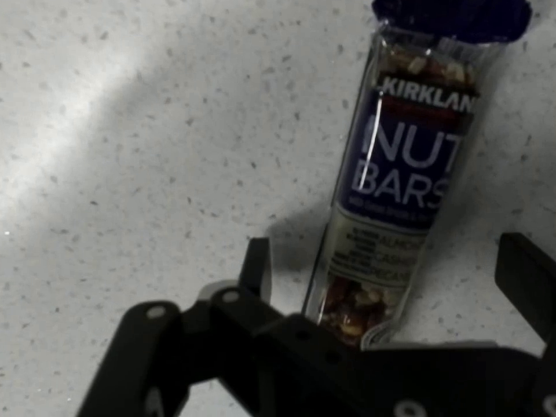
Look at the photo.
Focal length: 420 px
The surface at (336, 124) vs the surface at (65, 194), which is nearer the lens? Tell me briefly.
The surface at (336, 124), by the look of it.
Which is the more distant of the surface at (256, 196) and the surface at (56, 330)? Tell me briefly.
It would be the surface at (56, 330).
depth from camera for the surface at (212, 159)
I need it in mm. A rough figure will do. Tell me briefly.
About 154 mm.
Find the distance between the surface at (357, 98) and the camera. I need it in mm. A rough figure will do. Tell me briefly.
Estimated at 139 mm.
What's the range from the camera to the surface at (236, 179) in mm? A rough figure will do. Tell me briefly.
156 mm, roughly.
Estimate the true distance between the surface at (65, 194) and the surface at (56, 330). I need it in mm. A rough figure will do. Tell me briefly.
Looks like 66 mm.
